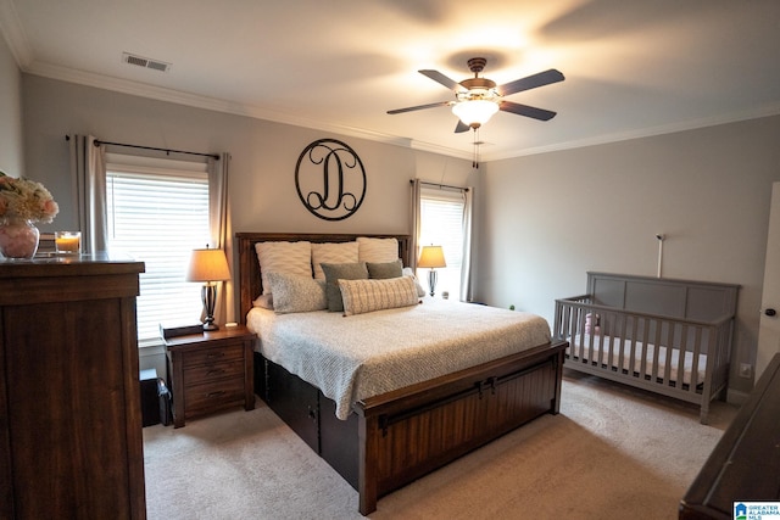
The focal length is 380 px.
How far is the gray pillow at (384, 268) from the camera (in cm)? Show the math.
Edge pixels: (367, 271), (402, 268)
Actual span ≈ 35.9 cm
Apparent span = √((402 - 367)² + (271 - 268)²) = 35 px
Distance from the camera = focal length × actual span / apparent span = 380 × 35.9 / 35 = 389.8 cm
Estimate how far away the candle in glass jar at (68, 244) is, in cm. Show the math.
Edge pixels: (54, 242), (81, 242)
Actual span ≈ 10.7 cm
Apparent span = 81 - 54 = 27 px
Distance from the camera = focal length × actual span / apparent span = 380 × 10.7 / 27 = 150.6 cm
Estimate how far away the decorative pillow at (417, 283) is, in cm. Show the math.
Edge pixels: (404, 267), (424, 297)
Actual span ≈ 39.6 cm
Apparent span = √((424 - 404)² + (297 - 267)²) = 36 px
Distance from the camera = focal length × actual span / apparent span = 380 × 39.6 / 36 = 418.0 cm
